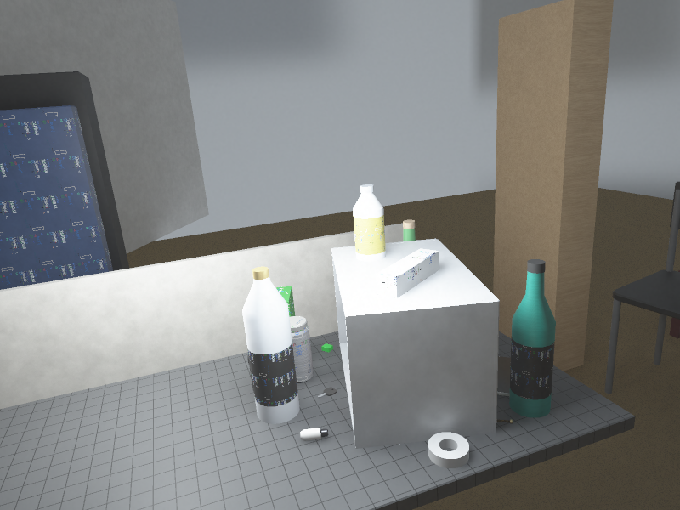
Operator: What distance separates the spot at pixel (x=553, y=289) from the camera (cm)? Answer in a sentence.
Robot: The distance between the lens and the spot at pixel (x=553, y=289) is 215.1cm.
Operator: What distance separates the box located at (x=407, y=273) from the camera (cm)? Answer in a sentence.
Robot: The distance between the lens and the box located at (x=407, y=273) is 88.6cm.
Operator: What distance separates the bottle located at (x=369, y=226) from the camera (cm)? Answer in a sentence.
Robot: The distance between the lens and the bottle located at (x=369, y=226) is 105.5cm.
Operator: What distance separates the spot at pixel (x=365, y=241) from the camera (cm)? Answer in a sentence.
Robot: The distance between the lens and the spot at pixel (x=365, y=241) is 106.8cm.
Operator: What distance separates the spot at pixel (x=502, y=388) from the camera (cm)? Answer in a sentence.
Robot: The distance between the lens and the spot at pixel (x=502, y=388) is 102.2cm.
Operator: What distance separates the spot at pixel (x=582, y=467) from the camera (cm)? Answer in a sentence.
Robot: The distance between the lens and the spot at pixel (x=582, y=467) is 170.6cm.
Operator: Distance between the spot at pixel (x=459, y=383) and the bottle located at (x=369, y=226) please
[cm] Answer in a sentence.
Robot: The distance separating the spot at pixel (x=459, y=383) and the bottle located at (x=369, y=226) is roughly 37.5cm.
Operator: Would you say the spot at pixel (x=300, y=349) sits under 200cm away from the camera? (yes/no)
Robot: yes
